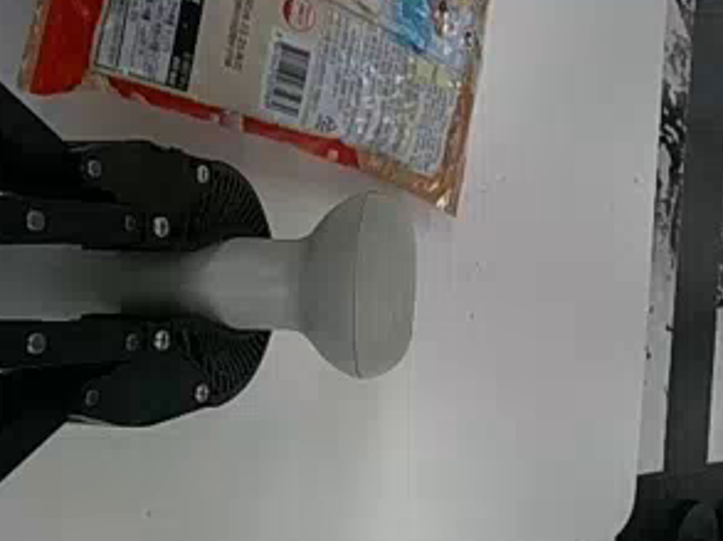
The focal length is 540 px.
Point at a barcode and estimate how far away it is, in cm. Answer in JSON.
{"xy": [287, 87], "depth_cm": 24.9}
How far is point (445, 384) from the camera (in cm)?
36.1
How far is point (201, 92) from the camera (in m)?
0.230
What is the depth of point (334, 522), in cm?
31.3
